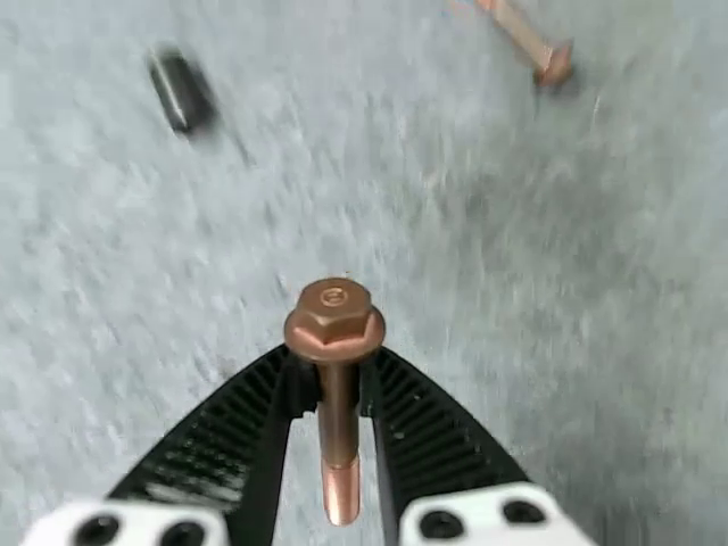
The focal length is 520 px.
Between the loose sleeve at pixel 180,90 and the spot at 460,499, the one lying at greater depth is the loose sleeve at pixel 180,90.
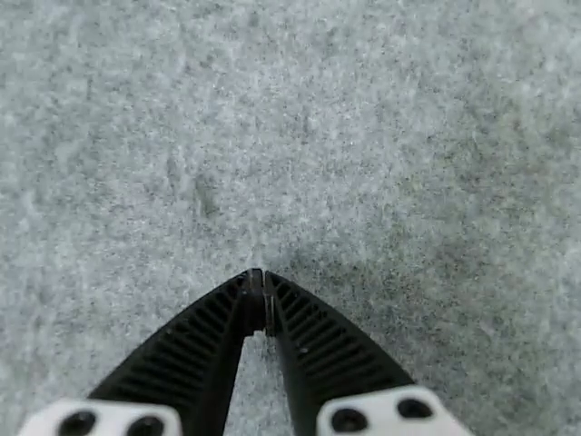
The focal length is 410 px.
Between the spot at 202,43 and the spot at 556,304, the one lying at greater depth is the spot at 202,43.
